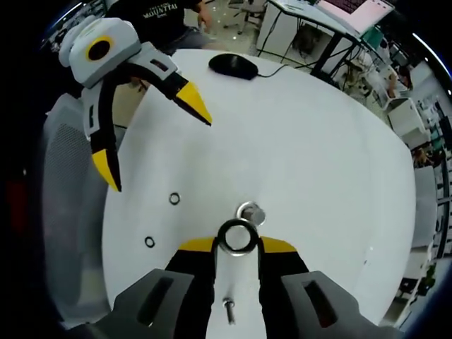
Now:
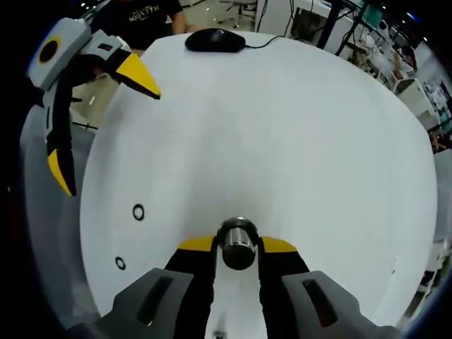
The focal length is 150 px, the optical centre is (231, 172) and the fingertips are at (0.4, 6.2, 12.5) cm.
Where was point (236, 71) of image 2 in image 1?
[250, 98]
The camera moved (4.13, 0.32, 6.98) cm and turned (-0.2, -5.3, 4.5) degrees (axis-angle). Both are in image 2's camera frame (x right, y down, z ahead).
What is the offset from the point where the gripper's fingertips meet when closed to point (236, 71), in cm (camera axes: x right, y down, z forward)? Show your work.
In image 1: (250, 98)
Lens distortion: too large to triangulate
Depth by eye ≈ 18.3 cm
Right of the camera ≈ 0.7 cm
Down from the camera ≈ -14.7 cm
Offset = (right, down, depth) − fingertips = (0.7, -14.7, 18.3) − (0.4, 6.2, 12.5) = (0.3, -20.9, 5.8) cm
Would the fingertips close on that exact spot? no
